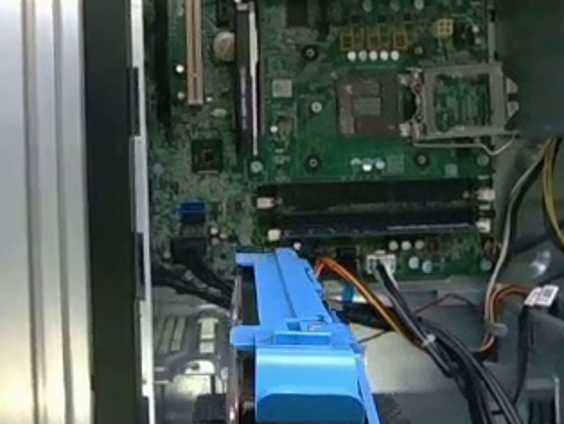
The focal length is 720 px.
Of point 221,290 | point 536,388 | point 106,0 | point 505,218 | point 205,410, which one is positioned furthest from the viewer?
point 505,218

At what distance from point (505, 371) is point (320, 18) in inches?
10.20

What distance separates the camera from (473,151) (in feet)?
1.628

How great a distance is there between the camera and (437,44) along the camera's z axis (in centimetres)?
48.7

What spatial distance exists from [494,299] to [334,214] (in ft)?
0.393

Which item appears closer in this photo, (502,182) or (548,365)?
(548,365)

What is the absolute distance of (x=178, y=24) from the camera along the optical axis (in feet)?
1.532

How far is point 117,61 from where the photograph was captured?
316 mm

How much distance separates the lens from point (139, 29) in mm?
320

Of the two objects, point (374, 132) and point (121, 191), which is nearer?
point (121, 191)

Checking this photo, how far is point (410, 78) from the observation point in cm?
48.5

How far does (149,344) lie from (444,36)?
0.290 meters

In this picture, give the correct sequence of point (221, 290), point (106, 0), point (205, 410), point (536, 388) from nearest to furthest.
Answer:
point (205, 410) < point (106, 0) < point (221, 290) < point (536, 388)

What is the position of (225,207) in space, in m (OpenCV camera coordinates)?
(-0.039, -0.004, 0.481)

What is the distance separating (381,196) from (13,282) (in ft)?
0.854

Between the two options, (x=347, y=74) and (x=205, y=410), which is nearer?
(x=205, y=410)

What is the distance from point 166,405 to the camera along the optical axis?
500 mm

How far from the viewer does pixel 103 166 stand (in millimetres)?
318

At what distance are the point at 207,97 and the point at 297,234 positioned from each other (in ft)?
0.359

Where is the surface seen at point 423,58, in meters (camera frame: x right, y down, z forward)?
(0.096, -0.106, 0.487)

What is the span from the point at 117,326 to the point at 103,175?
6.9 centimetres

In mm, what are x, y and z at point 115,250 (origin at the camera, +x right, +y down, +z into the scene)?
(-75, 17, 321)

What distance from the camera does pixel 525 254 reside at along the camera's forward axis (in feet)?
1.691
